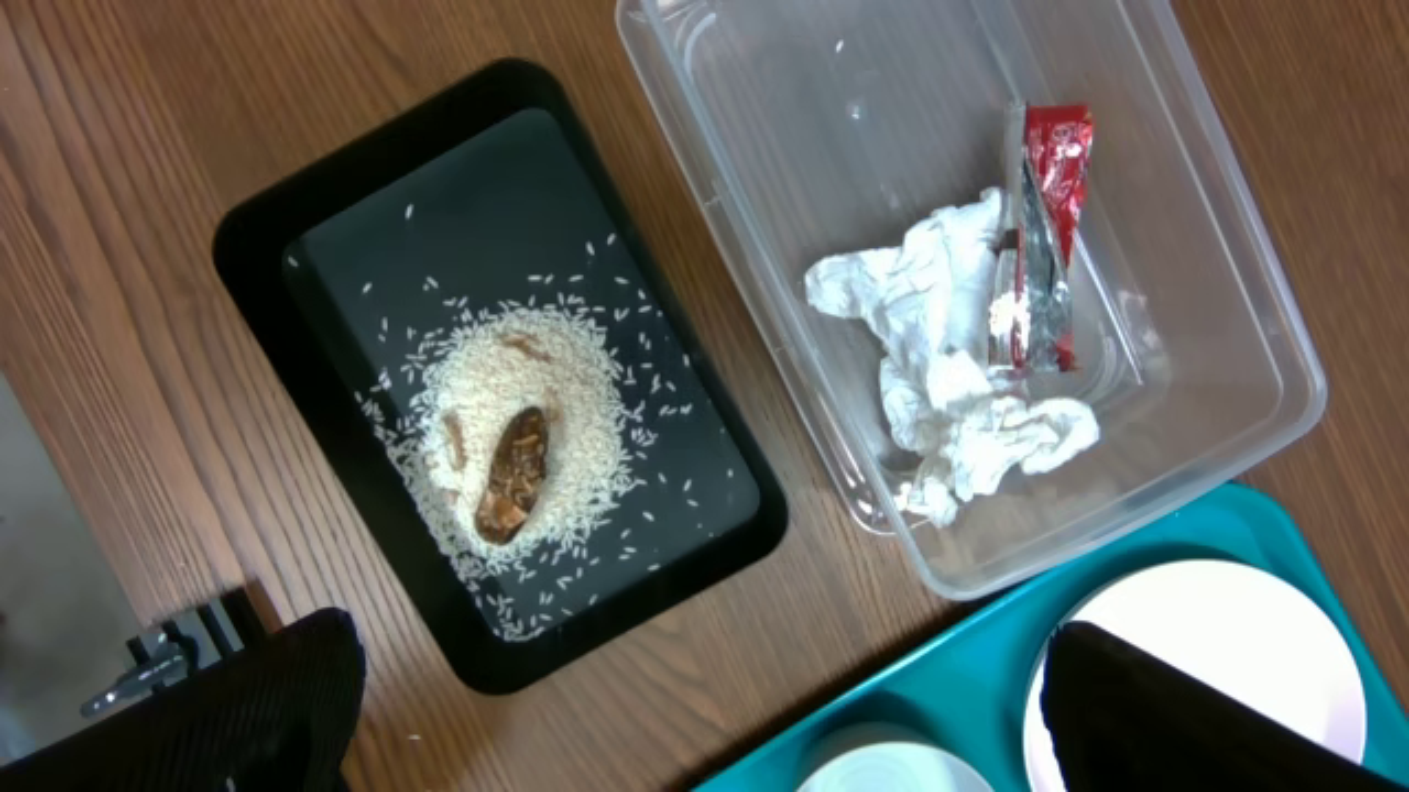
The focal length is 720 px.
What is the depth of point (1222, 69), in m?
0.386
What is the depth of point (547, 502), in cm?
38.1
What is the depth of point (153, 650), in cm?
37.4
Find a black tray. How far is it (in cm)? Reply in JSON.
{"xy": [481, 161], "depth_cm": 37.1}
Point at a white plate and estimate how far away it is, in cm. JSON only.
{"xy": [1211, 614], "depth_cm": 39.1}
